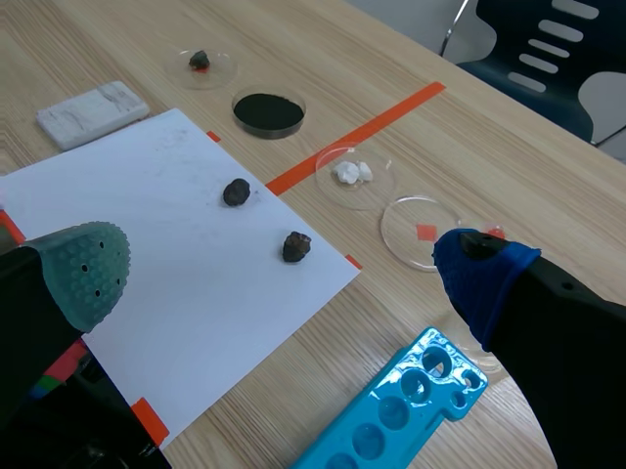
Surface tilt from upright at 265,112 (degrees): 87
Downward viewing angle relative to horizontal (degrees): 56
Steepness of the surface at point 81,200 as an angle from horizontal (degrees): 2
